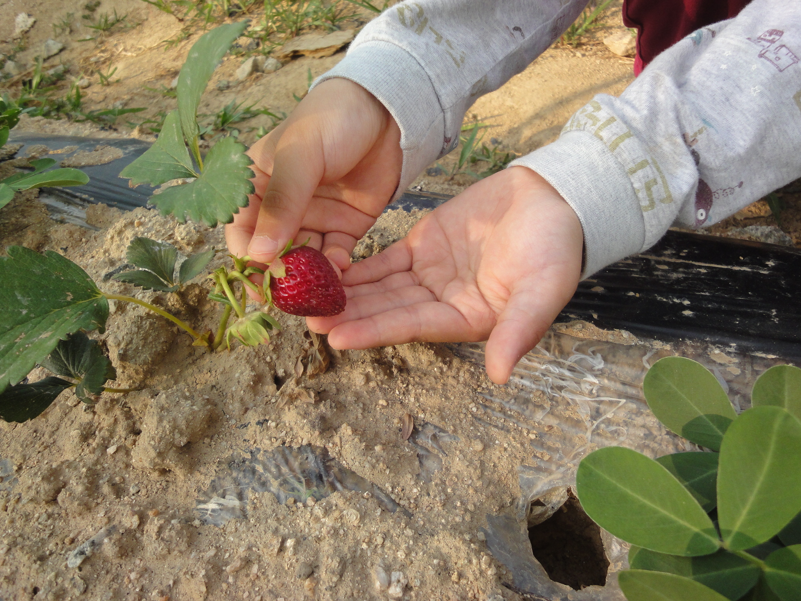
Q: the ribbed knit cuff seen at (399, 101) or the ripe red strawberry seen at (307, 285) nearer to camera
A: the ripe red strawberry
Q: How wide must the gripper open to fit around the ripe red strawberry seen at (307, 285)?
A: ~0.032 m
